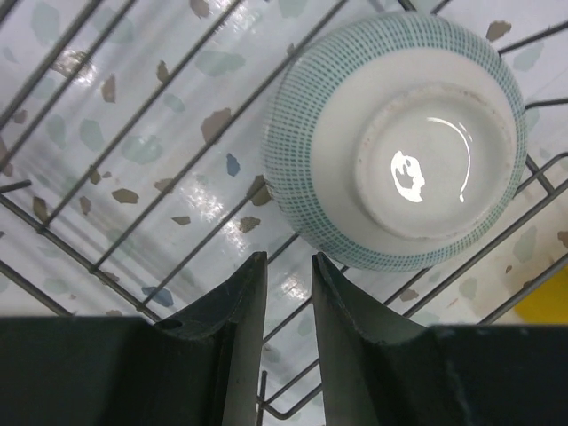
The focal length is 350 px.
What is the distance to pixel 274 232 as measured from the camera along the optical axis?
0.20 m

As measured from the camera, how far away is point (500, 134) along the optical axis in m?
0.11

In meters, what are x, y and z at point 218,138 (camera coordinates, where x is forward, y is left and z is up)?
(0.181, 0.037, 0.042)

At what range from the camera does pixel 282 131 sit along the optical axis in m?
0.12

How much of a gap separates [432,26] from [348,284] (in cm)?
8.9

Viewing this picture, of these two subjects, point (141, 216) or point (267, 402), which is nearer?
point (141, 216)

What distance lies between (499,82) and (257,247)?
136 millimetres

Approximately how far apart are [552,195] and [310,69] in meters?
0.16

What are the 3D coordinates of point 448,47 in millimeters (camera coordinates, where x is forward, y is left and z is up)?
(113, -52, 56)

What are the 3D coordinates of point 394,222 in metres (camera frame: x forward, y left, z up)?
(0.115, -0.034, -0.001)

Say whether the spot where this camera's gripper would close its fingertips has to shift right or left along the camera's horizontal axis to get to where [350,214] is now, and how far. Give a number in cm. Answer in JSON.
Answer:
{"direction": "right", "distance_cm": 2.2}

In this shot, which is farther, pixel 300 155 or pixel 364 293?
pixel 300 155

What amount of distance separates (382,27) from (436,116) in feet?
0.12

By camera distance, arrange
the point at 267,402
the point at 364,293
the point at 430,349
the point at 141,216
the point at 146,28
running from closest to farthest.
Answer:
1. the point at 430,349
2. the point at 364,293
3. the point at 146,28
4. the point at 141,216
5. the point at 267,402

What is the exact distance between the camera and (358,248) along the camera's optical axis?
13.3cm

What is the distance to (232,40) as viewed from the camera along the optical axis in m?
0.17

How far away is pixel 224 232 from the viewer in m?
0.20

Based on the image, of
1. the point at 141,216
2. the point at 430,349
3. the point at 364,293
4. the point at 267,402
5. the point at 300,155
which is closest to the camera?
the point at 430,349

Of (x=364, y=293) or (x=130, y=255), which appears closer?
(x=364, y=293)

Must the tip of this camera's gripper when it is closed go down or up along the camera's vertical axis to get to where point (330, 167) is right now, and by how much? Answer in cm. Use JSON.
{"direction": "up", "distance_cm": 3.5}

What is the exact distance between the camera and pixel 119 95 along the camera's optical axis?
0.569 feet

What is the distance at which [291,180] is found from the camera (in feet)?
0.42

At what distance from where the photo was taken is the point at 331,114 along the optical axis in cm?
11.4

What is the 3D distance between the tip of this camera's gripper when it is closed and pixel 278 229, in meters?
0.05

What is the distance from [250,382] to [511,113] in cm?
12.3

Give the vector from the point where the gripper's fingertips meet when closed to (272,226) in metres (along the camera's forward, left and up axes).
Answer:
(0.046, 0.009, 0.013)

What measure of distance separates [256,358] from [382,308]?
4.6cm
